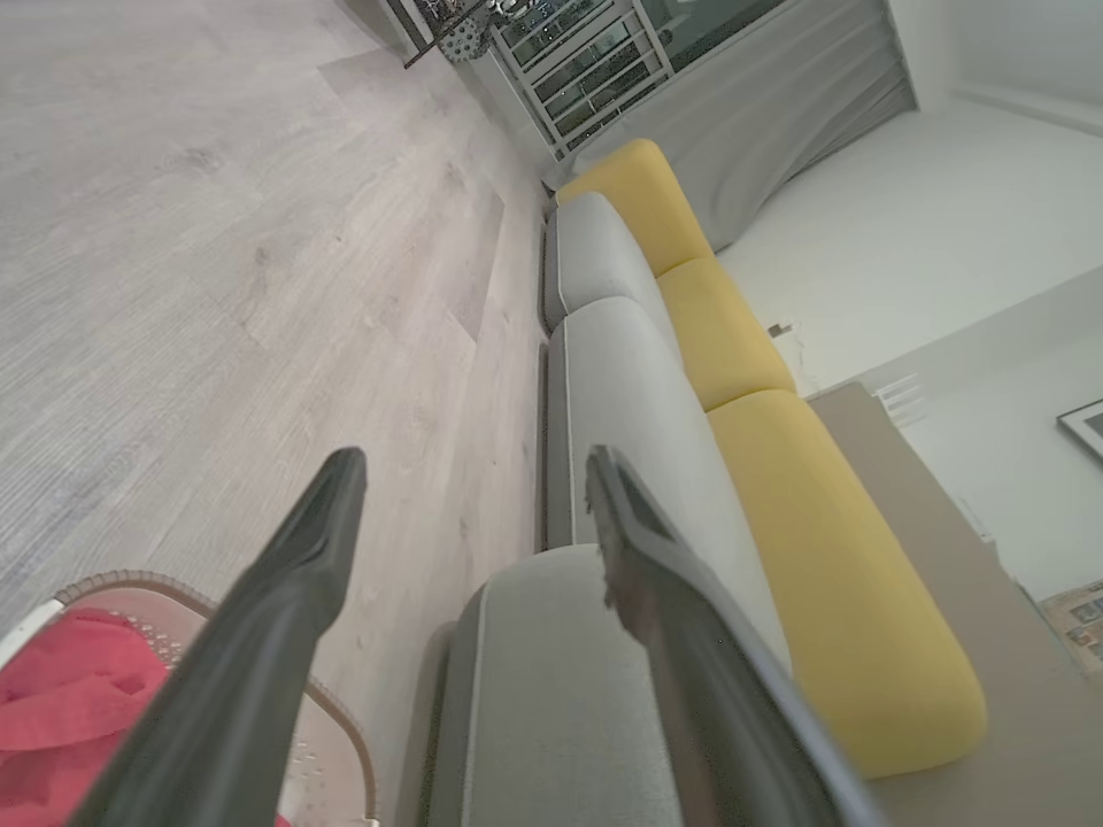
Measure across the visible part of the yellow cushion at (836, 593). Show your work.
Actual span: about 118.0 cm
Edge pixels: (726, 405), (937, 764)
Span in the image = sqrt((937 - 726)^2 + (764 - 405)^2) = 416 px
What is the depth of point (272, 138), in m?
1.08
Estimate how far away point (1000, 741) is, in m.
1.17
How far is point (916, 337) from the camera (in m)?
2.19
